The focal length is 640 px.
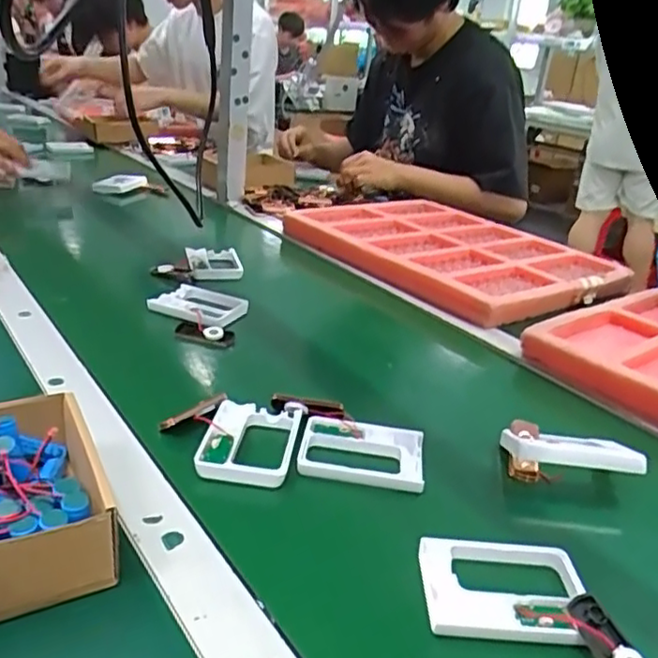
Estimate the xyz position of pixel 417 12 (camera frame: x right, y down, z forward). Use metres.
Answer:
(0.175, -0.623, 1.266)

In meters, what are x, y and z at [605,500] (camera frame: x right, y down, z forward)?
(0.218, 0.135, 0.506)

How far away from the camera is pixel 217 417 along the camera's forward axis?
519mm

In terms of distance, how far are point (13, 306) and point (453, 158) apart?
92.8cm

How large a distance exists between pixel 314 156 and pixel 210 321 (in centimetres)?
94.2

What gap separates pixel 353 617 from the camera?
373 mm

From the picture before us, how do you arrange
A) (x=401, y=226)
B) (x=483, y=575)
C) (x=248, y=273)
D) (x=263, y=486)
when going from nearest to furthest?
(x=483, y=575)
(x=263, y=486)
(x=401, y=226)
(x=248, y=273)

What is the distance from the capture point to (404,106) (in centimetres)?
146.0

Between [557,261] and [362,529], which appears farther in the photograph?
[557,261]

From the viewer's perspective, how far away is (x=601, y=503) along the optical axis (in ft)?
1.639

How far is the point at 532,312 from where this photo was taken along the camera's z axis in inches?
31.49

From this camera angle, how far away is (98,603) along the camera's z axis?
353 millimetres

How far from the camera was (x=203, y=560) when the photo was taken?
1.268 feet

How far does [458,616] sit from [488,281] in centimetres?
56.2

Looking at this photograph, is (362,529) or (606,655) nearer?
(606,655)

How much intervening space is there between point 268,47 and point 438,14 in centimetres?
57.7

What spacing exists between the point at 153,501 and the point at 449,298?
1.576 ft

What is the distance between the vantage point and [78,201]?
1190 millimetres

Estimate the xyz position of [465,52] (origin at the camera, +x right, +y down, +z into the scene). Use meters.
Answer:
(0.277, -0.560, 1.304)

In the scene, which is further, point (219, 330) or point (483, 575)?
point (219, 330)

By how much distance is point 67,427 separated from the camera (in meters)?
0.436

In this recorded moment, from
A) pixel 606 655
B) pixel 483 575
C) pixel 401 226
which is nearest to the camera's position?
pixel 606 655

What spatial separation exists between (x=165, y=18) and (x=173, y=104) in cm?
26.5
